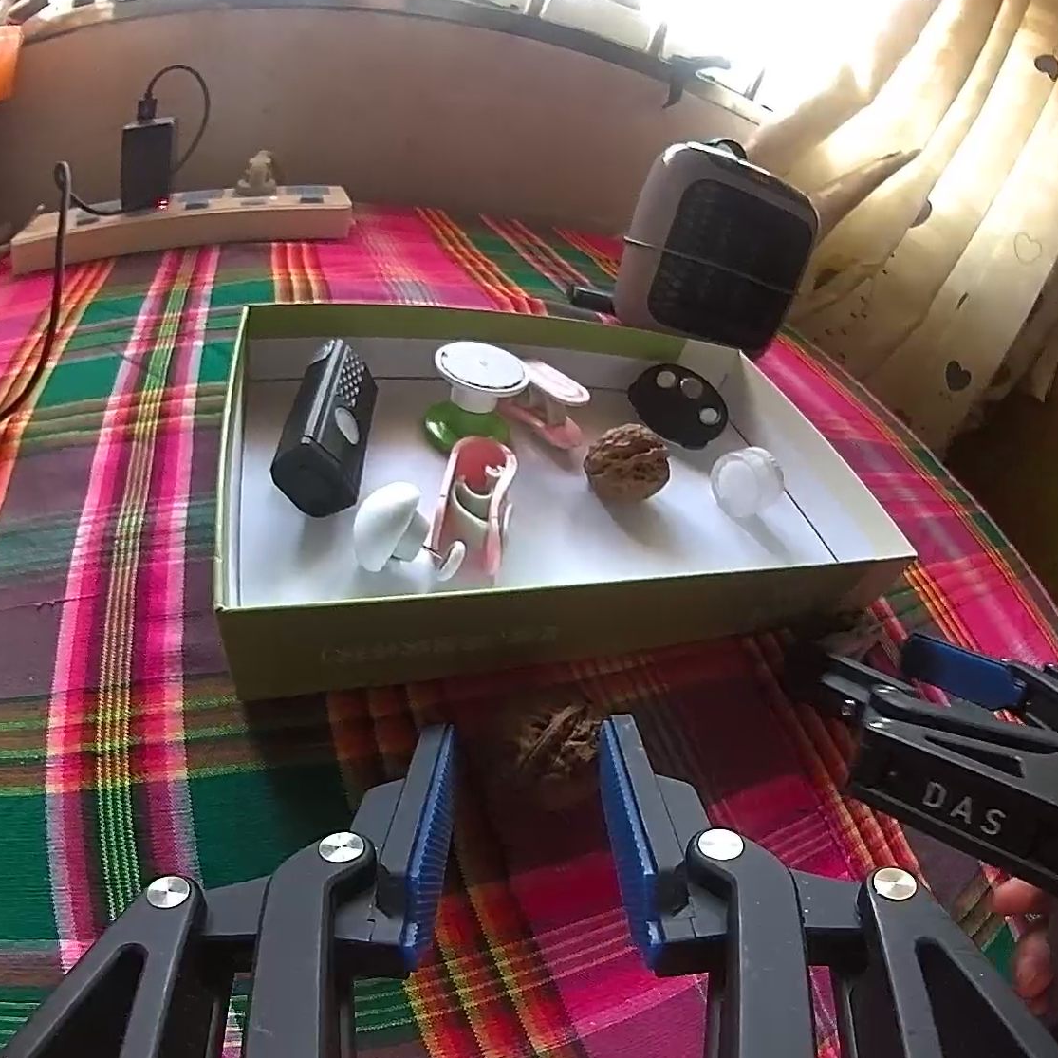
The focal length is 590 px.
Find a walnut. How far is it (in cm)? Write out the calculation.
Location: (625, 462)
Edges: (588, 482), (666, 447)
Size in pixels = √((666 − 588)² + (482 − 447)²) = 85 px
True size ≈ 3.1 cm
Depth = focal length × true size ÷ size in pixels = 590 × 3.1 ÷ 85 = 21.5 cm
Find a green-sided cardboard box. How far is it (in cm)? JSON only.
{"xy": [554, 628], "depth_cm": 14.2}
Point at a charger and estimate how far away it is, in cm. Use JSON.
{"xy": [146, 165], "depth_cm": 25.3}
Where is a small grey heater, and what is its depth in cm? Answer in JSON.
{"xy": [715, 244], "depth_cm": 28.6}
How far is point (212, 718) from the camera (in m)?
0.124
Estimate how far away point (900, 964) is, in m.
0.048
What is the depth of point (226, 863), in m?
0.104
